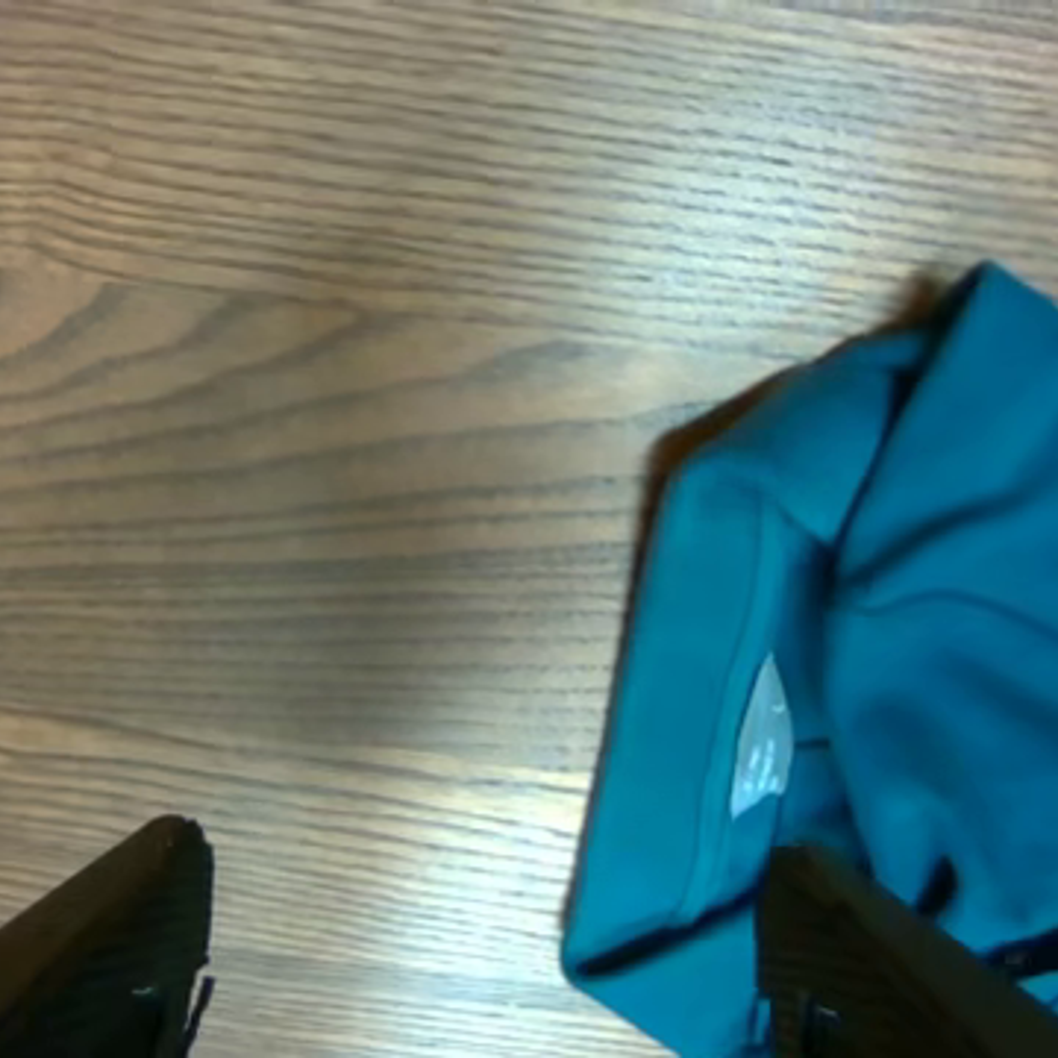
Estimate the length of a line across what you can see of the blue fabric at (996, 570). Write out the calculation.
Actual size ≈ 15.9 cm
Endpoints: (996, 268), (996, 947)
Size in pixels = 947 − 268 = 679 px
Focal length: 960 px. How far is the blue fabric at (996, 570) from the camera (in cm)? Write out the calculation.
Depth = focal length × actual size / size in pixels = 960 × 15.9 / 679 = 22.5 cm
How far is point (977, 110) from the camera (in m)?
0.22
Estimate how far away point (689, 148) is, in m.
0.23
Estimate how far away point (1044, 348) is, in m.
0.21
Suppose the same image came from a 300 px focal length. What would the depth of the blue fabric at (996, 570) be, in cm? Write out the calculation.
Depth = focal length × actual size / size in pixels = 300 × 15.9 / 679 = 7.0 cm
